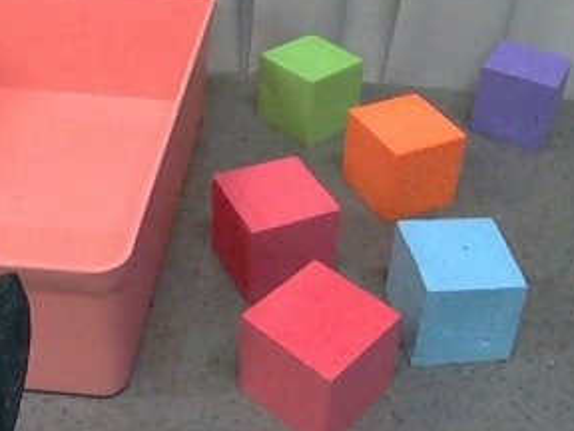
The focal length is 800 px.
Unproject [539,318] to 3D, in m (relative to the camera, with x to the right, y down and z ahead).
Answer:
(0.158, 0.064, 0.503)

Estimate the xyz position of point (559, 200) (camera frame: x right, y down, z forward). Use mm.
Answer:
(206, -12, 605)

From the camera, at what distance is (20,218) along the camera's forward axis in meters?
0.549

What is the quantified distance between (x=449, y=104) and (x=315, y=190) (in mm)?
261

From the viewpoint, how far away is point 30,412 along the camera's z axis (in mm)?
425

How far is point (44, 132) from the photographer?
63.1cm

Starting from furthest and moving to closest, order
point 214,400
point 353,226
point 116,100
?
point 116,100
point 353,226
point 214,400

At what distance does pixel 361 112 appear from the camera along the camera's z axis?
0.569 meters

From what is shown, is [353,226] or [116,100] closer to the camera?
[353,226]

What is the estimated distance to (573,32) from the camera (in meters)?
0.692

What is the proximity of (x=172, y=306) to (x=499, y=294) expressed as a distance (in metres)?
0.194

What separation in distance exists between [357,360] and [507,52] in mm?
361

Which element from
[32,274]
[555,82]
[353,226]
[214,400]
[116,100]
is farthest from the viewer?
[116,100]

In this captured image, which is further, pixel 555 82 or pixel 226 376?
pixel 555 82

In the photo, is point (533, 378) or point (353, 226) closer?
point (533, 378)

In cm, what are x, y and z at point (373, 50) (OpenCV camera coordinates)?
(8.0, -15.2, 72.5)

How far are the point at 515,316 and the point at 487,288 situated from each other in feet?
0.101

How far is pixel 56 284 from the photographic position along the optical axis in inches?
14.58

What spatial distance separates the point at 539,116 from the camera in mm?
636

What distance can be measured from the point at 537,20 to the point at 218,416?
18.16 inches

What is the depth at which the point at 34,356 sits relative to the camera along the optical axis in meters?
0.410

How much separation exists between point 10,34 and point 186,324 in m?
0.322

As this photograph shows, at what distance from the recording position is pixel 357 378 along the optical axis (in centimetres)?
40.6
